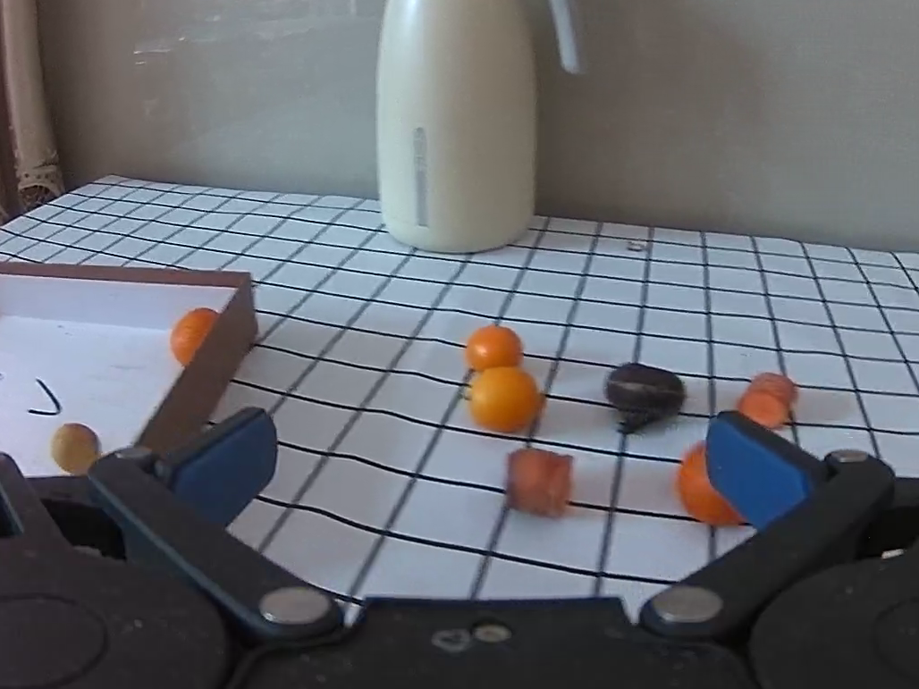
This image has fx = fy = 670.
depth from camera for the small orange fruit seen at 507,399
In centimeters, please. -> Roughly 32.8cm from the viewpoint.
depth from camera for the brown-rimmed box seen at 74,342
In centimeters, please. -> Roughly 39.2cm from the viewpoint.
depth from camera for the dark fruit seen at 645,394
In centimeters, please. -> Roughly 32.9cm from the viewpoint.
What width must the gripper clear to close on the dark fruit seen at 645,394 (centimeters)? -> 3.7cm wide.
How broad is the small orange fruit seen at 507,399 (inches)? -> That'd be about 1.5in.
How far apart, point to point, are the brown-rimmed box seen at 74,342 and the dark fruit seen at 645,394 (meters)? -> Around 0.371m.
